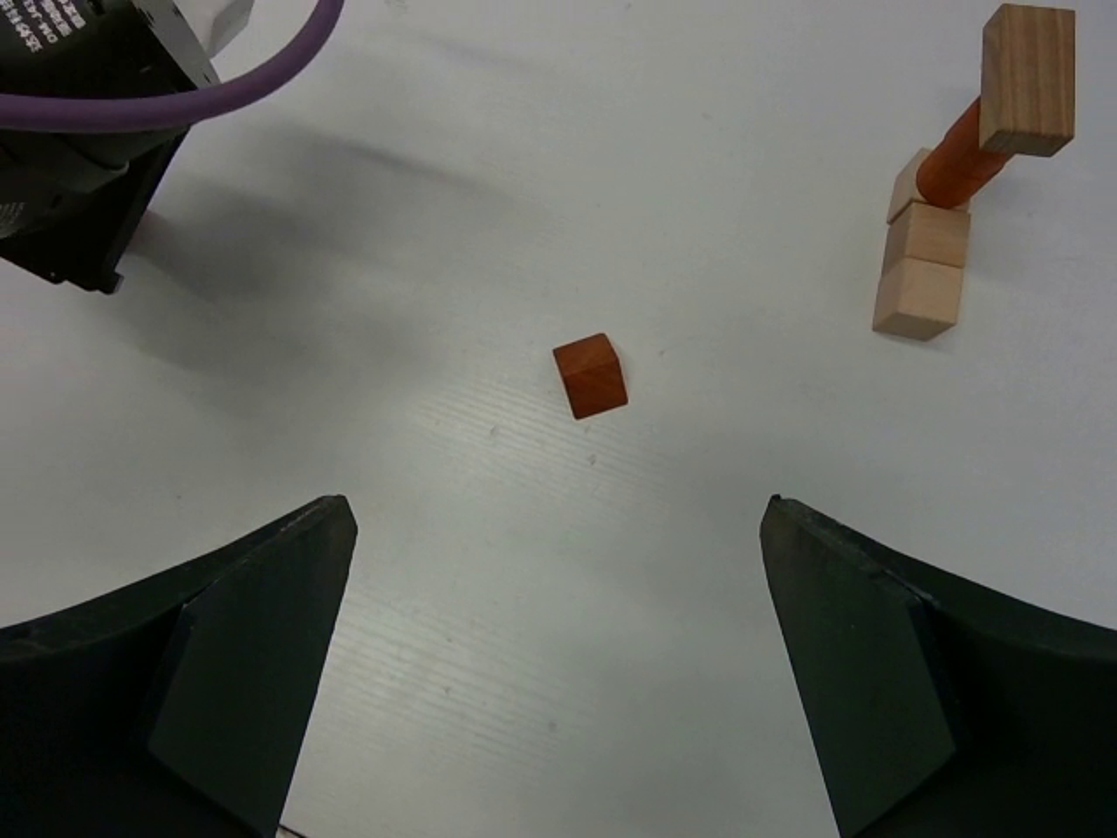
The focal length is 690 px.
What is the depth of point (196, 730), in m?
0.088
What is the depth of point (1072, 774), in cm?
6.0
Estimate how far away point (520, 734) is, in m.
0.331
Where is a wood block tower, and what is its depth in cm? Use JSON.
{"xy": [924, 281], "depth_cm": 33.3}
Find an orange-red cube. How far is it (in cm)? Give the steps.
Position in the image: (592, 374)
Edge pixels: (580, 339), (604, 410)
Apparent size = sqrt((604 - 580)^2 + (410 - 339)^2) = 75 px
Actual size ≈ 3.9 cm
Distance = focal length * actual size / apparent size = 690 * 3.9 / 75 = 35.9 cm
